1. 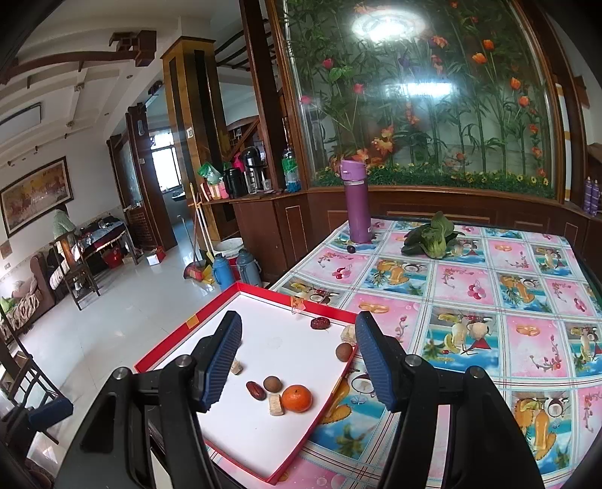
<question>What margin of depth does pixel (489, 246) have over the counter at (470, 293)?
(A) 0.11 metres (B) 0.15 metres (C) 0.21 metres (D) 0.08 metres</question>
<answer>(A) 0.11 metres</answer>
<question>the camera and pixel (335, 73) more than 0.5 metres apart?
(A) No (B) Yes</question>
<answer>(B) Yes</answer>
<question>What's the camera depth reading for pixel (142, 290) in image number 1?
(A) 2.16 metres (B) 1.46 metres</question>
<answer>(A) 2.16 metres</answer>
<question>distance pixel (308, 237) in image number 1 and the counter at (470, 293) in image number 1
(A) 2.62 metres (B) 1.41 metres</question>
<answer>(B) 1.41 metres</answer>
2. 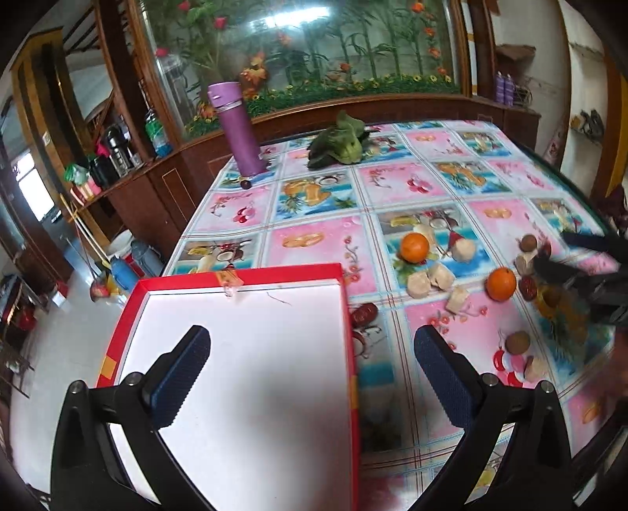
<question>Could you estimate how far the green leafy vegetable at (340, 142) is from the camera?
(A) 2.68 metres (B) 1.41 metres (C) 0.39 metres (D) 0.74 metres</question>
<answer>(C) 0.39 metres</answer>
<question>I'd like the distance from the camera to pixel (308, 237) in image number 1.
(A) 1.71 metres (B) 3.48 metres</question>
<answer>(A) 1.71 metres</answer>
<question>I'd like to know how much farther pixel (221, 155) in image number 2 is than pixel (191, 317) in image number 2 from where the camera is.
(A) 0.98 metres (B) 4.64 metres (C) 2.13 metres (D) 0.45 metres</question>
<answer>(A) 0.98 metres</answer>
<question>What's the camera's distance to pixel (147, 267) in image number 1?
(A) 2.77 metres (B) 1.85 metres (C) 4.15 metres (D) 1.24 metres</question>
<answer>(A) 2.77 metres</answer>
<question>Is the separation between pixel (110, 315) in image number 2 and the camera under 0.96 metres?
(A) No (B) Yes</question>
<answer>(A) No</answer>
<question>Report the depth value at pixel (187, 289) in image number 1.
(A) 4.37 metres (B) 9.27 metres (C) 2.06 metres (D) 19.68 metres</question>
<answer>(C) 2.06 metres</answer>
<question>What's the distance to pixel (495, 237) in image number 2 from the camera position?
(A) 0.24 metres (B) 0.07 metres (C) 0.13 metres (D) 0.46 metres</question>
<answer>(A) 0.24 metres</answer>
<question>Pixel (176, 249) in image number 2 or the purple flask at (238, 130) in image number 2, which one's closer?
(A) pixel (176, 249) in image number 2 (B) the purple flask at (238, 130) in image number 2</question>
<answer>(A) pixel (176, 249) in image number 2</answer>
